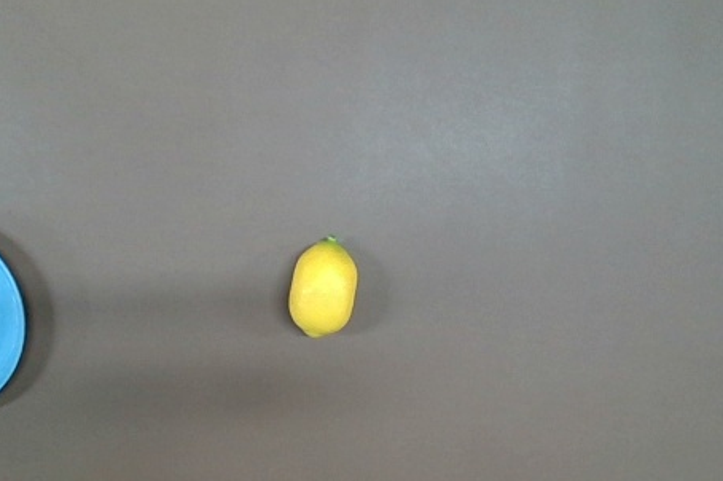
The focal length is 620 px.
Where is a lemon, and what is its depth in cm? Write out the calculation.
Location: (322, 290)
Endpoints: (315, 337), (332, 236)
Span in the image = √((332 - 315)² + (337 - 236)²) = 102 px
Real span ≈ 9.3 cm
Depth = focal length · real span / span in the image = 620 · 9.3 / 102 = 56.5 cm
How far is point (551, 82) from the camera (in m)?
0.557
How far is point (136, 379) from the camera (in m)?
0.613
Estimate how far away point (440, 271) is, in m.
0.587
